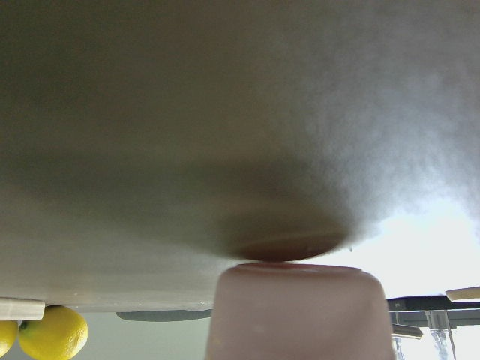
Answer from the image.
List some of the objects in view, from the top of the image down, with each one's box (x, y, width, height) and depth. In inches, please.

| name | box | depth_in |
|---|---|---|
| pink plastic cup | [206, 263, 188, 97] | 3.3 |
| yellow lemon | [19, 305, 69, 55] | 16.2 |
| yellow lemon | [0, 320, 18, 37] | 14.8 |

